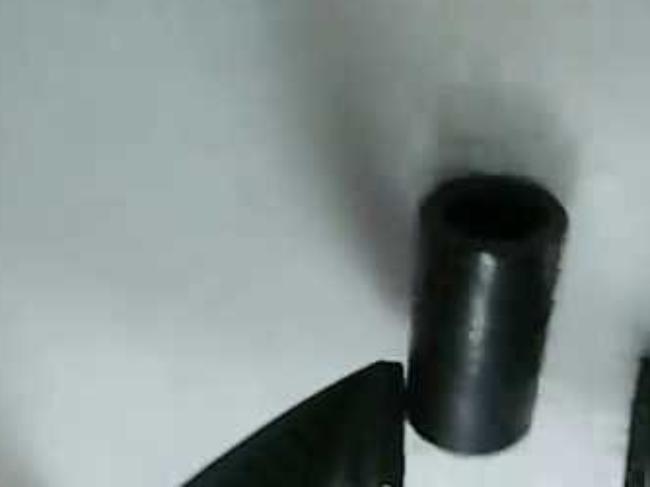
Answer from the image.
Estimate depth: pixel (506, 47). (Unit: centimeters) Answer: ~10.6 centimeters
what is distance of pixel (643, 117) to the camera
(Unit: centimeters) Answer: ~10.3 centimeters
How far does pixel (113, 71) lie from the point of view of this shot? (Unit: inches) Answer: ~5.3 inches
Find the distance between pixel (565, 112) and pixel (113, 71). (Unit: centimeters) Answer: ~6.7 centimeters
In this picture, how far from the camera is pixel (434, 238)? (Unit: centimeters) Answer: ~11.2 centimeters
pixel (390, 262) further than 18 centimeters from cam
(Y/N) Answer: N
